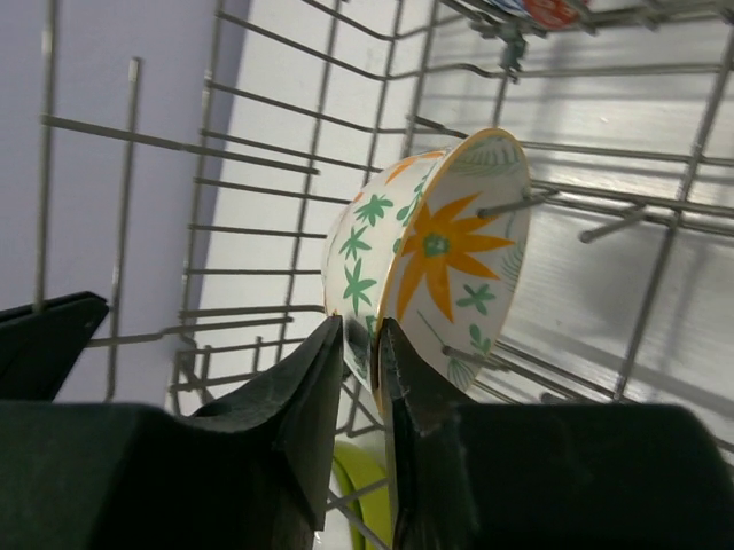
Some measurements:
Comparing how far the surface at <250, 457> and the surface at <445, 331> are from the camera, the farther is the surface at <445, 331>.
Of the surface at <291, 447> and the surface at <645, 249>, the one nearer the lens is the surface at <291, 447>.
The real-world distance between the surface at <491, 269> and the surface at <645, 249> is approximately 0.088 meters.
The camera sees the surface at <491, 269> at a depth of 0.217 meters.
Measured from the camera, the surface at <564, 314> is 0.266 meters away.
The distance from the camera to the surface at <200, 119> is 0.611 meters.
Measured point to point, the surface at <250, 457> and the surface at <445, 331> are 0.157 meters apart.
